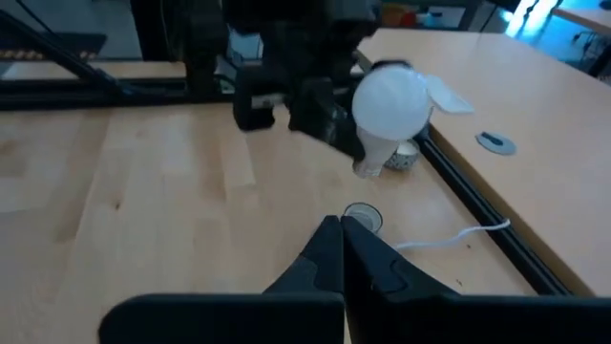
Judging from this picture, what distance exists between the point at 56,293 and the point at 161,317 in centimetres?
37.5

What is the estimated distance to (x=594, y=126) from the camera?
70.9 cm

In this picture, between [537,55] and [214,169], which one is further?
[537,55]

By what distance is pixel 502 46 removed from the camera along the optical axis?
3.586 ft

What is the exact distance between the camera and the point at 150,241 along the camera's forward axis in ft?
1.190

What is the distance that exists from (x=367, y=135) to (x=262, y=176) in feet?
0.821

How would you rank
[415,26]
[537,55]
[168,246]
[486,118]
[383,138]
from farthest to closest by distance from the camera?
[415,26]
[537,55]
[486,118]
[168,246]
[383,138]

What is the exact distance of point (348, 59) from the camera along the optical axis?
30.7cm

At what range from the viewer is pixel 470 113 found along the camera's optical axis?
2.228 feet

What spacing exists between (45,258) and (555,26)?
5.095 metres

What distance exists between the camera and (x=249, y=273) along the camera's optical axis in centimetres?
34.7

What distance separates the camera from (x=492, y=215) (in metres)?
0.437

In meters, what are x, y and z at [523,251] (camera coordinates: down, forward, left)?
(0.103, 0.396, -0.279)

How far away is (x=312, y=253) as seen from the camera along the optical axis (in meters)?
0.075

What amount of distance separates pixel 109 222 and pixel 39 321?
0.118 metres

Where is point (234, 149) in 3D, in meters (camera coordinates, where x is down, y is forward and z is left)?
(-0.037, 0.502, 0.120)

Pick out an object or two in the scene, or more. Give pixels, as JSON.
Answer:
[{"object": "thin white cord", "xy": [478, 228]}]

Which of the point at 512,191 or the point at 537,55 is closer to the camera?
the point at 512,191
